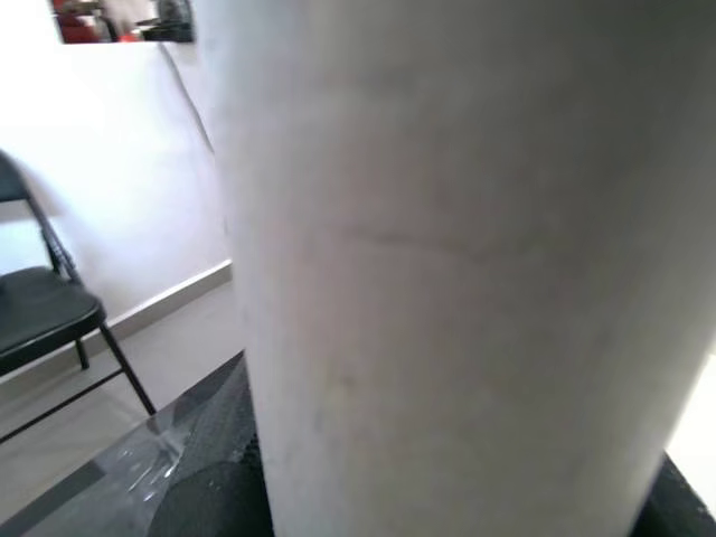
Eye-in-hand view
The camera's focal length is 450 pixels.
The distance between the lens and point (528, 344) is 48 mm.
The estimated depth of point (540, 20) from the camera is 36 mm.
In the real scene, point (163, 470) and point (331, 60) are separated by 226 mm, point to point.
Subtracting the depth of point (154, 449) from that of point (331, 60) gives -182 mm.
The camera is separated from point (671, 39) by 37 mm.
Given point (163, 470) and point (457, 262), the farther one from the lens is point (163, 470).
